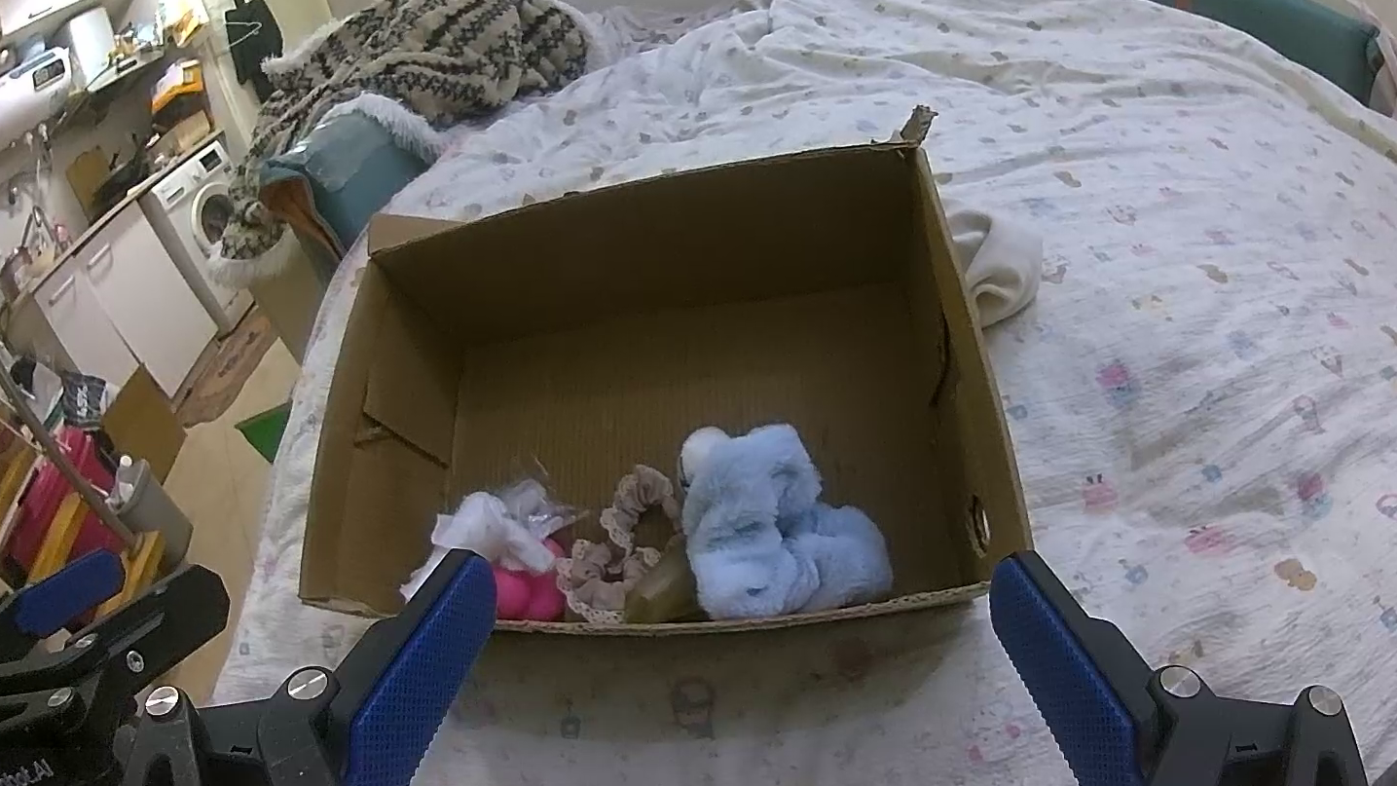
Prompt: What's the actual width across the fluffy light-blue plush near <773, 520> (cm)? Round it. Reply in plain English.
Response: The true width of the fluffy light-blue plush near <773, 520> is 8 cm.

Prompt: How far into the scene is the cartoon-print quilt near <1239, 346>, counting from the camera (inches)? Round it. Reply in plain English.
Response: In camera coordinates, the cartoon-print quilt near <1239, 346> has a depth of 11 in.

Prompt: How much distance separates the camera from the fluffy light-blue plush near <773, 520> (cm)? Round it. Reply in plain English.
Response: The fluffy light-blue plush near <773, 520> lies at roughly 22 cm from the camera.

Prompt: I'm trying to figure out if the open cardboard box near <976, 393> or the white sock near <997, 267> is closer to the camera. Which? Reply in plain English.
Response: The nearer to the camera, of the open cardboard box near <976, 393> and the white sock near <997, 267>, is the open cardboard box.

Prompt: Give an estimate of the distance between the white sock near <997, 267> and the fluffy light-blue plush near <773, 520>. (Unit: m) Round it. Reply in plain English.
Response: Between the white sock near <997, 267> and the fluffy light-blue plush near <773, 520>, the distance is 0.20 m.

